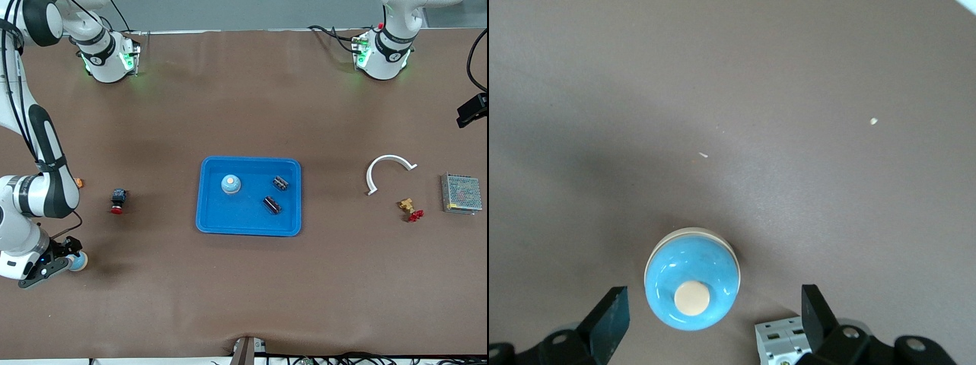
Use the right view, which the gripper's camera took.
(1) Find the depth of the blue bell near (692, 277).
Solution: 16.8 centimetres
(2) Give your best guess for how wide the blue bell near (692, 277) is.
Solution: 6.0 centimetres
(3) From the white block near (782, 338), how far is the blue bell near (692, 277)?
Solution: 7.3 centimetres
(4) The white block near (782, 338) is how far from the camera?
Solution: 18.7 centimetres
